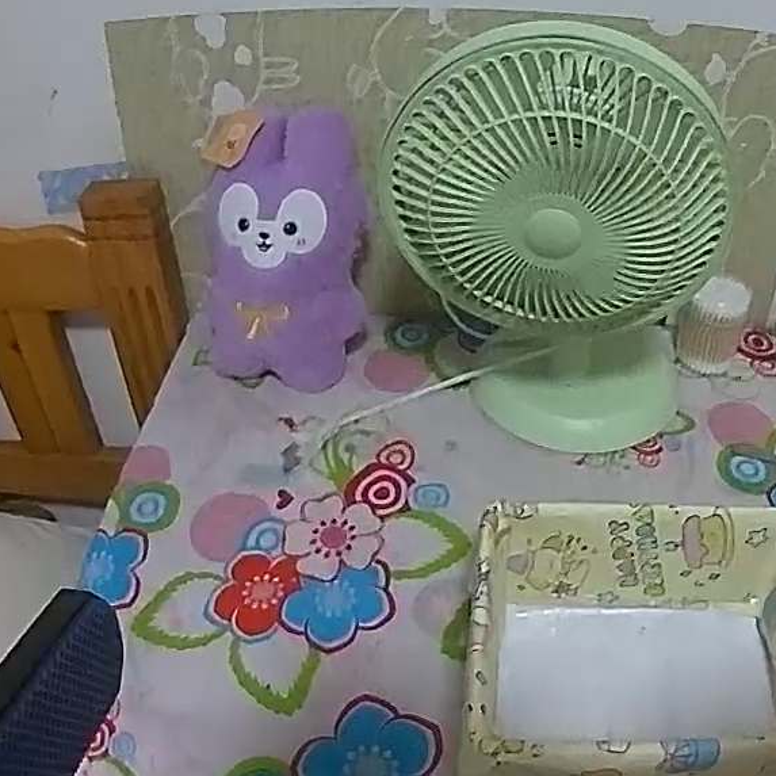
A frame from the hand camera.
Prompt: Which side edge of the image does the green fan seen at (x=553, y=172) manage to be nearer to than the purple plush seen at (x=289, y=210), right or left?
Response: right

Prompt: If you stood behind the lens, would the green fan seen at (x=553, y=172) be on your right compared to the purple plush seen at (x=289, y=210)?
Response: yes

